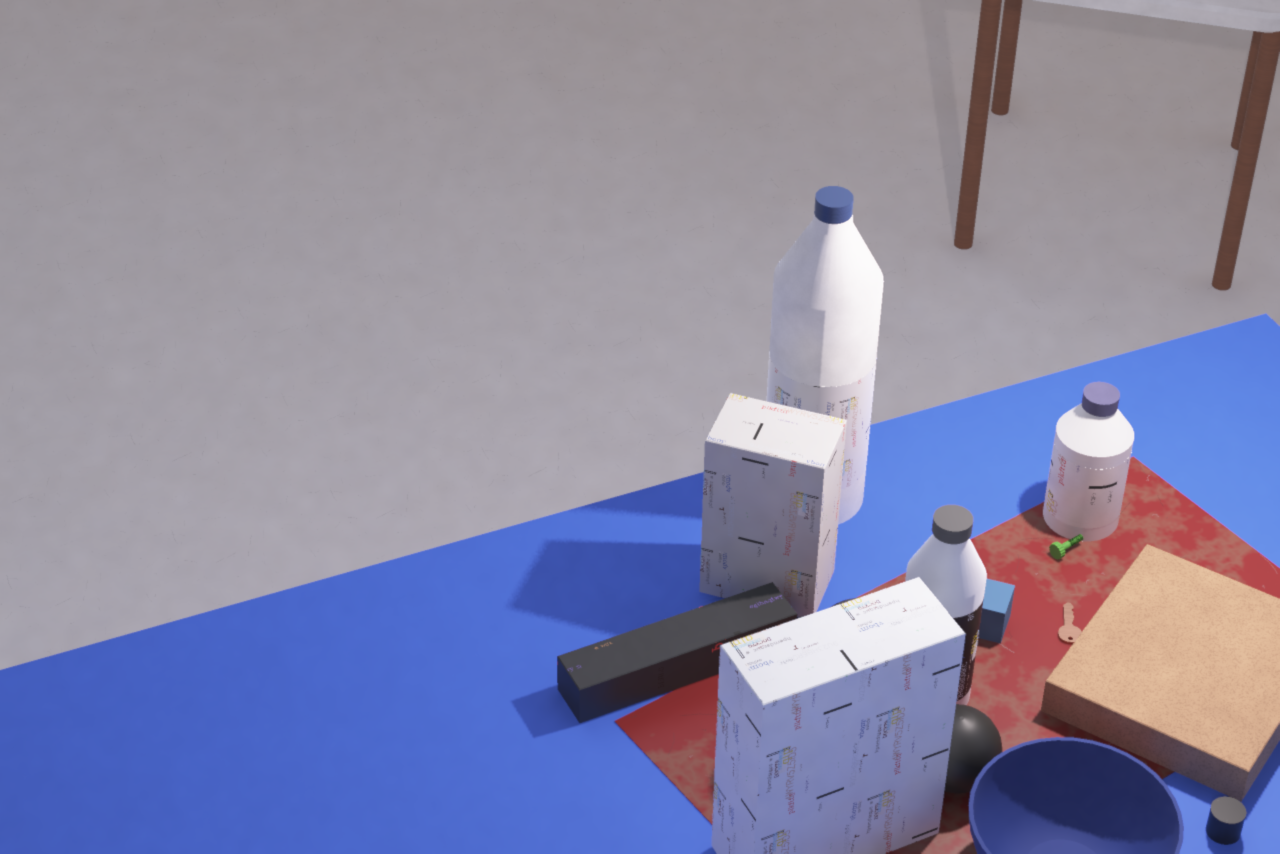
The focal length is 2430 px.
**How far off is the cap located at [1225, 820] from whoever took this picture? Give it in m.**
1.79 meters

**How far off is the bottle located at [829, 331] from whoever took this picture? Give it in m.**
1.93 meters

**How far off is the box located at [837, 728] from whoever took this picture? Give it in m.**
1.67 meters

